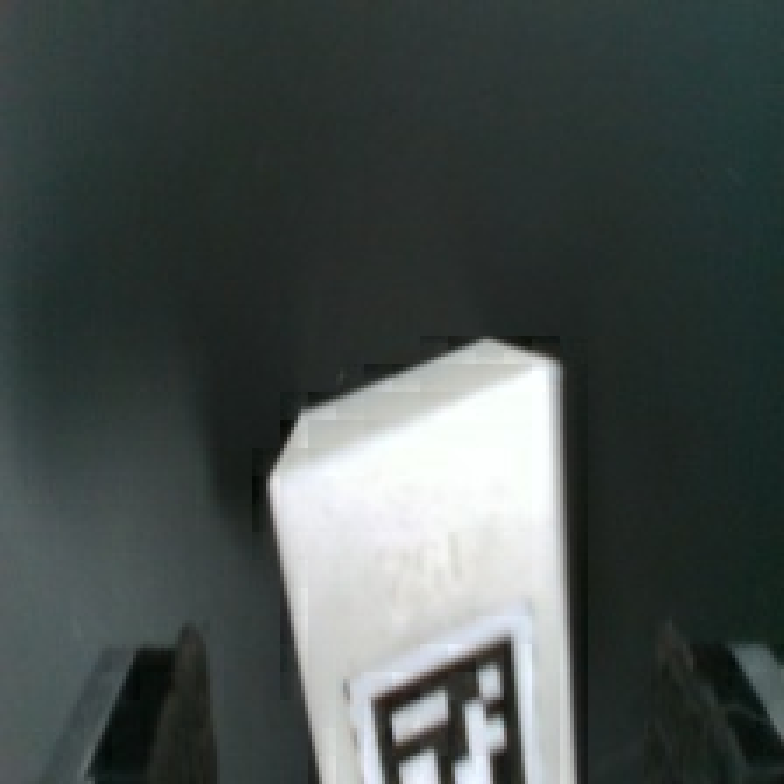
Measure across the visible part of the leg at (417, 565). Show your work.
Real size ≈ 3.7 cm
Edges: (280, 572), (567, 559)
Apparent size = √((567 - 280)² + (572 - 559)²) = 287 px
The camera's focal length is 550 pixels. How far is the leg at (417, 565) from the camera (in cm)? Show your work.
Depth = focal length · real size / apparent size = 550 · 3.7 / 287 = 7.1 cm
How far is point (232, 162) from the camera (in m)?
0.09
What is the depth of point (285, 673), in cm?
11.0
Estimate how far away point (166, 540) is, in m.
0.10
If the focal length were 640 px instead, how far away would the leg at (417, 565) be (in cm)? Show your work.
Depth = focal length · real size / apparent size = 640 · 3.7 / 287 = 8.3 cm
